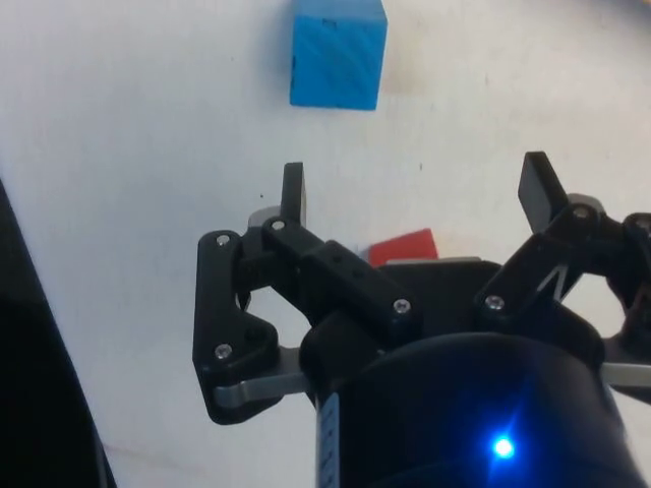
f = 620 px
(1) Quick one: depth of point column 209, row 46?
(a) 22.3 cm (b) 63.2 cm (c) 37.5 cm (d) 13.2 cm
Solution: c
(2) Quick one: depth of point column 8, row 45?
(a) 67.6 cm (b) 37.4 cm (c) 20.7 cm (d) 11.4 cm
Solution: b
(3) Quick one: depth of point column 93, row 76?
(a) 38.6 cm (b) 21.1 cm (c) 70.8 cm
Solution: a
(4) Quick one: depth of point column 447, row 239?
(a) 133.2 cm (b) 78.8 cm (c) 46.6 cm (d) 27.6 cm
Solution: c
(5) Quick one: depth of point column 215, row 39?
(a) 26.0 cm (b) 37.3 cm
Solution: b
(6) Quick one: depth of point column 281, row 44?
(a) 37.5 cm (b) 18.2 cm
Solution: a
